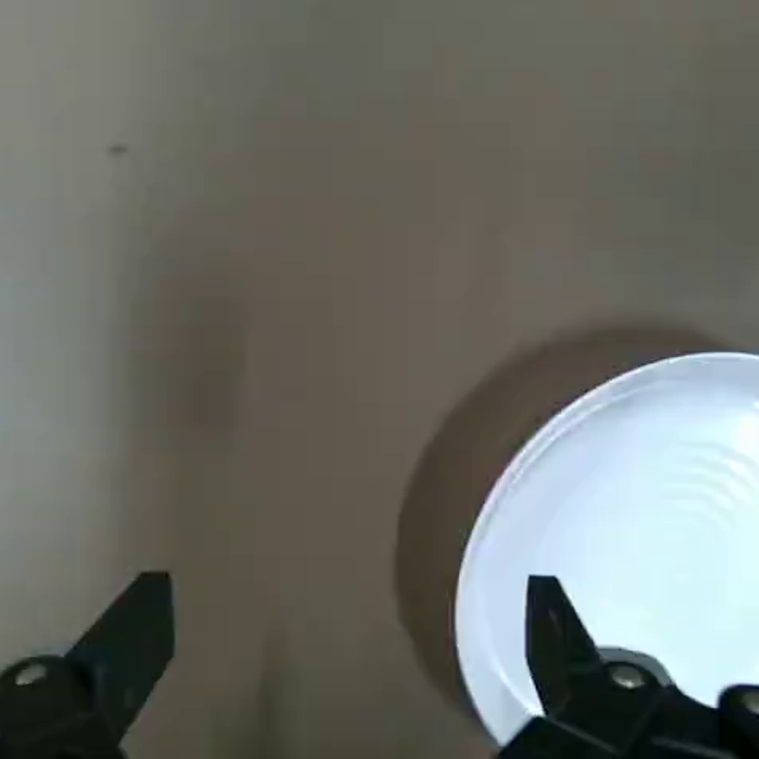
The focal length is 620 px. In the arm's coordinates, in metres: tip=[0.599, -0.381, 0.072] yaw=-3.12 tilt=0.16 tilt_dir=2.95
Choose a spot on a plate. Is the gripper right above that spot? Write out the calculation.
Plate: pixel (703, 499)
Spot straight below the gripper: (336, 492)
Gap right in the image ~ 0.144 m
Gap up in the image ~ -0.008 m
Image right, in the arm's axes = (cos(yaw), sin(yaw)) = (cos(-3.12), sin(-3.12)) = (-1.000, -0.022)
Image up, in the arm's axes = (-sin(yaw), cos(yaw)) = (0.022, -1.000)
Move = gap right * image right + gap up * image up = 0.144 * (-1.000, -0.022) + (-0.008) * (0.022, -1.000) = (-0.144, 0.005) m
Target = tip + move = (0.599, -0.381) + (-0.144, 0.005) = (0.455, -0.376) m
Distance to move = sqrt((-0.144)**2 + 0.005**2) = 0.144 m
Lined up (within 0.02 m)? 0.144 >= 0.02, so no
